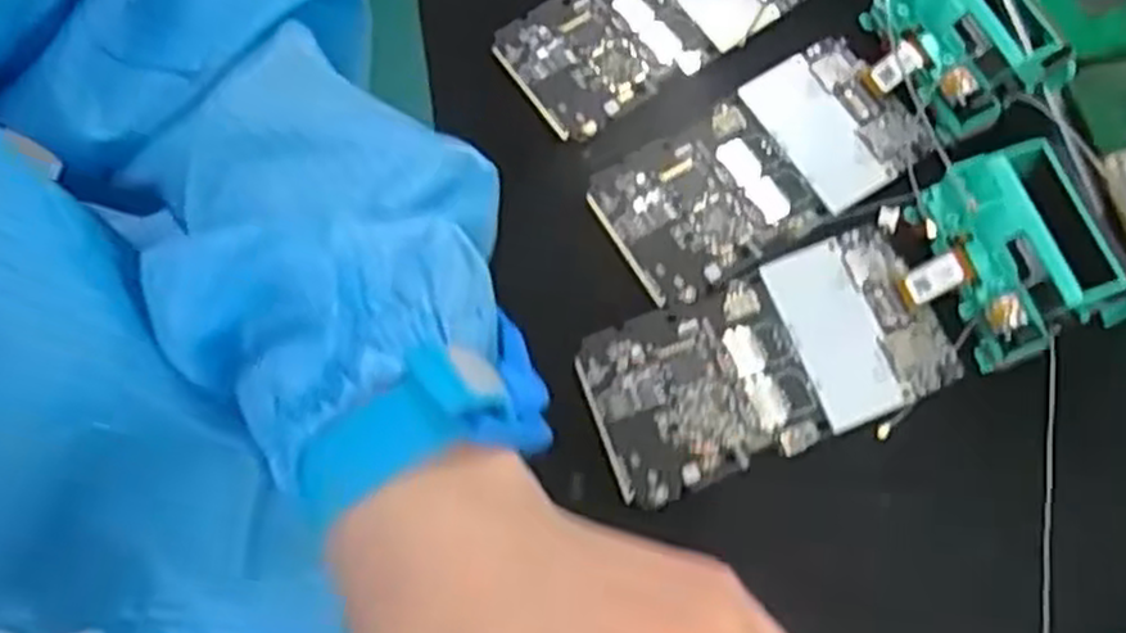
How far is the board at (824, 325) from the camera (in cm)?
35.6
